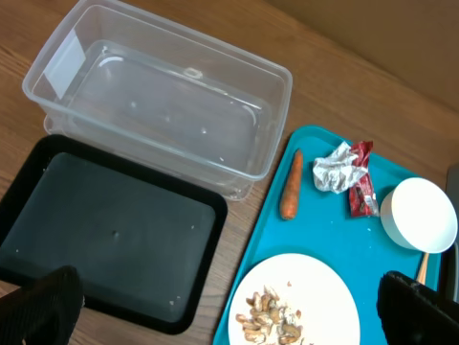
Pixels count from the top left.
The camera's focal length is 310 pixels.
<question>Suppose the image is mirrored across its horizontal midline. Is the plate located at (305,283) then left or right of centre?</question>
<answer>Right.</answer>
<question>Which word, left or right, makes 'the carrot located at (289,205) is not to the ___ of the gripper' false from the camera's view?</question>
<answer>Right.</answer>
